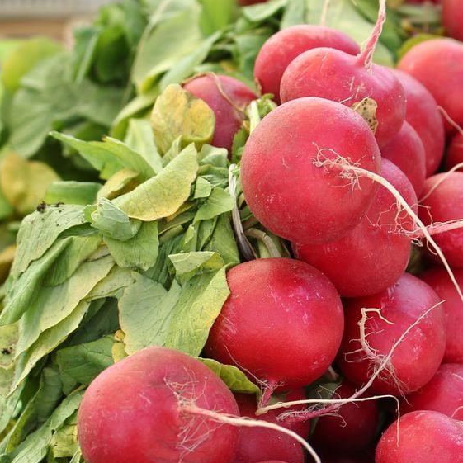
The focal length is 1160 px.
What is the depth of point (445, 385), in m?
0.407
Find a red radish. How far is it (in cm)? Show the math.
Location: (157, 427)
Edge pixels: (79, 416), (236, 439)
Apparent span = √((236 − 79)² + (439 − 416)²) = 159 px
True span ≈ 4.6 cm
Distance = focal length × true span / apparent span = 1160 × 4.6 / 159 = 33.6 cm
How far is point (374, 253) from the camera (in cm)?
38.0
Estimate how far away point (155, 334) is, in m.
0.380
